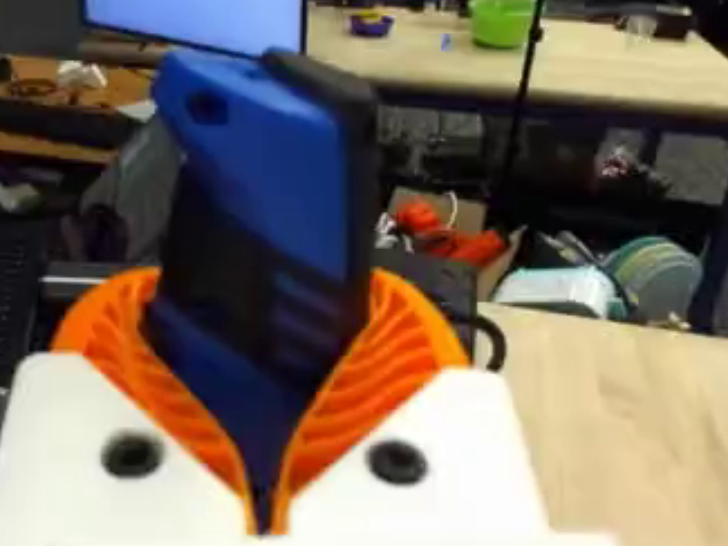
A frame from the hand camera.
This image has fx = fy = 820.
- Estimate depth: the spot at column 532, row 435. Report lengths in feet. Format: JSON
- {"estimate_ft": 2.4}
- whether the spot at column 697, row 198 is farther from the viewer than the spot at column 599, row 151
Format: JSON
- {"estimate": true}
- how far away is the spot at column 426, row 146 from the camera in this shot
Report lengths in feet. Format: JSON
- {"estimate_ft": 9.8}
